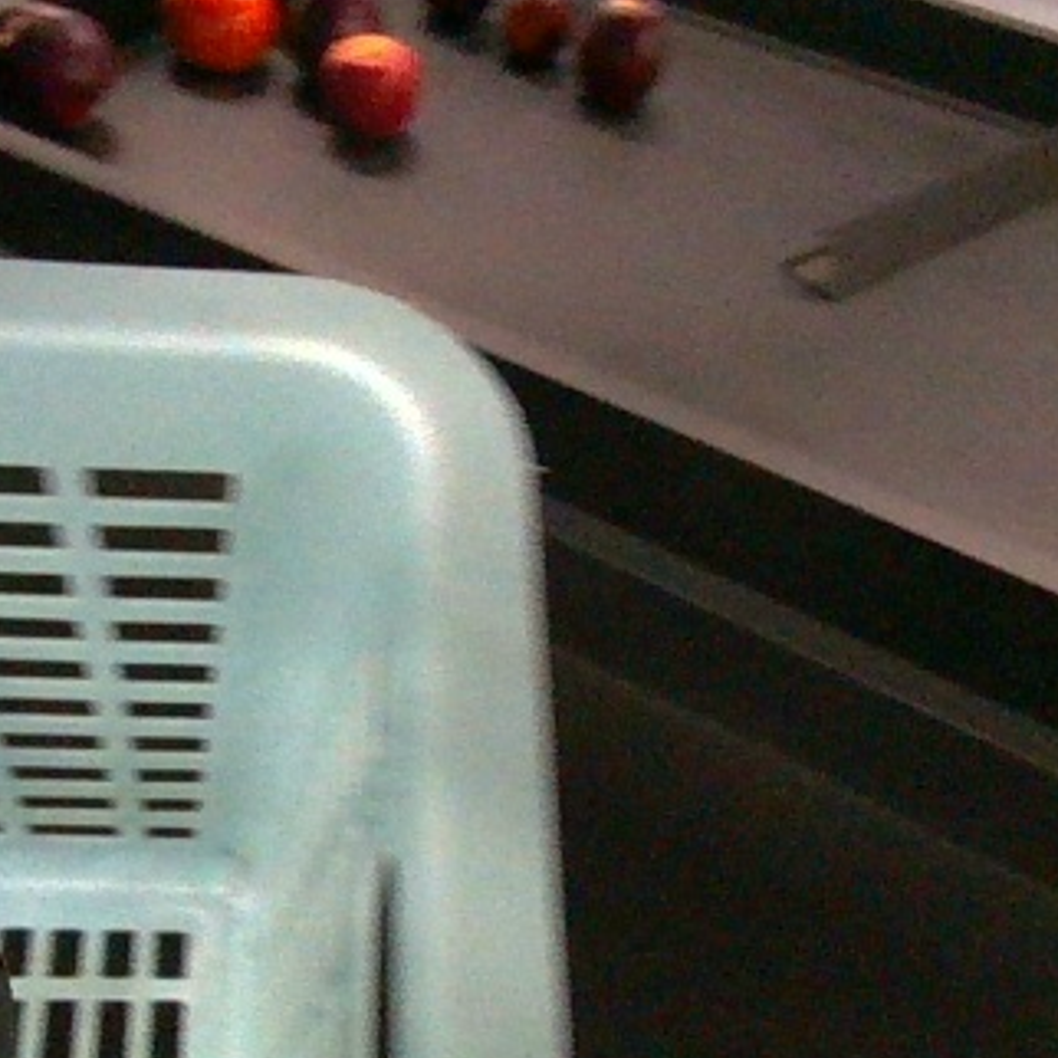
[request] If the apple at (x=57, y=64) were shoved to the left across the picture, would it head toward the edge or the middle?
[reply] the edge
[request] Gust hitting the apple on its outward-facing side: would it move right or left in the photo?
[reply] right
